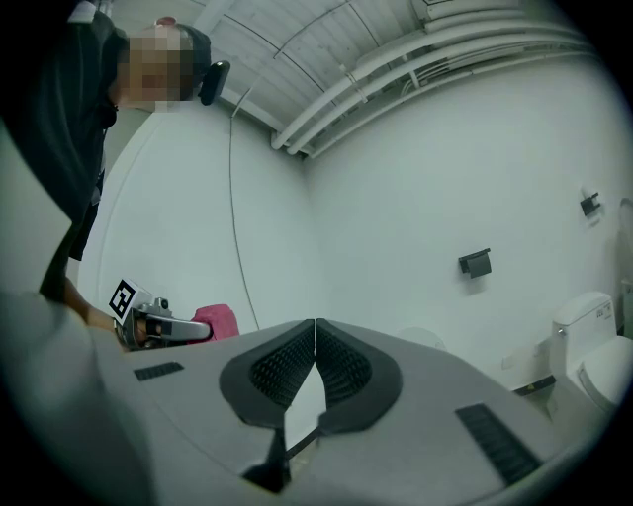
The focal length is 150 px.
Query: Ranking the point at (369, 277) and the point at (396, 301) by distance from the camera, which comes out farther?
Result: The point at (369, 277)
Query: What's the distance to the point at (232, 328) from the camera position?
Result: Approx. 0.211 m
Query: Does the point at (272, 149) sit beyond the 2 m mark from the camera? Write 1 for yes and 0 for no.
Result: 0
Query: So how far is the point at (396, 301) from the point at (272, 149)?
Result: Approx. 1.891 m
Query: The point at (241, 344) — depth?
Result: Approx. 0.063 m
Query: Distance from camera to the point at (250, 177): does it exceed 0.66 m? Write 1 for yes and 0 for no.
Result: 1
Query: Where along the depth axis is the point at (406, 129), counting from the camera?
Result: Approx. 1.007 m
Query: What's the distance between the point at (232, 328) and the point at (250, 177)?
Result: Approx. 1.244 m
